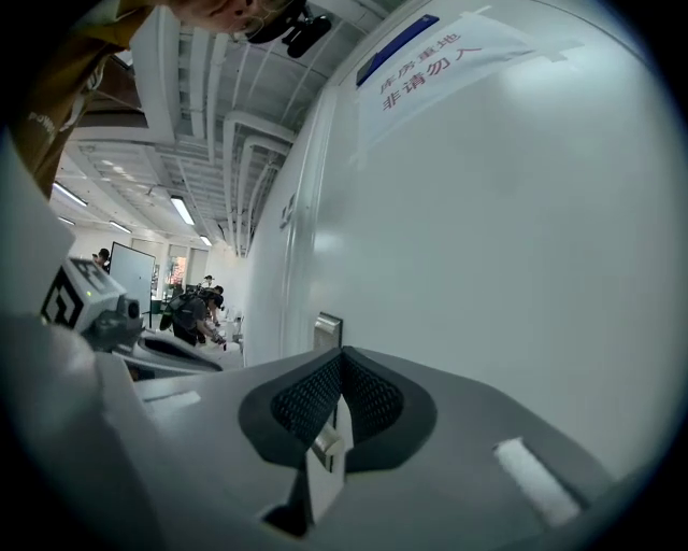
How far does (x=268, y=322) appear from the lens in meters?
0.580

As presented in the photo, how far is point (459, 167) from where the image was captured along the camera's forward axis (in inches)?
3.97

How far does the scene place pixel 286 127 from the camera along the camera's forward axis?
2.699 feet

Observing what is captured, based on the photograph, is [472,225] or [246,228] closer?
[472,225]

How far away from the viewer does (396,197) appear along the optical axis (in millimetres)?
158

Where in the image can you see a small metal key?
(325, 444)

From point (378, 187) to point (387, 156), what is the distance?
0.044m

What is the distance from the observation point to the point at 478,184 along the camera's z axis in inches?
3.51

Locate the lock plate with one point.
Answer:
[328, 328]

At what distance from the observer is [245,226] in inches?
86.58

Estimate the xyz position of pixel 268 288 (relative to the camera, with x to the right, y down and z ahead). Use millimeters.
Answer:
(-321, 61, 644)

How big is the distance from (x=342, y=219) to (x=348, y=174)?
0.082 metres

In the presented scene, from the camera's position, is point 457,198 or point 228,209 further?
point 228,209

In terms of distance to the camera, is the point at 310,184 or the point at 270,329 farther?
the point at 270,329

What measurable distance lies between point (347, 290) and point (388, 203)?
117 millimetres

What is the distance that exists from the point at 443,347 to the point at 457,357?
0.042 feet

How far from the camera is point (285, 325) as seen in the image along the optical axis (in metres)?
0.352

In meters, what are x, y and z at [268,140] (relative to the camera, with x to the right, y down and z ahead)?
(-0.529, -0.928, 0.875)

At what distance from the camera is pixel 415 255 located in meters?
0.134
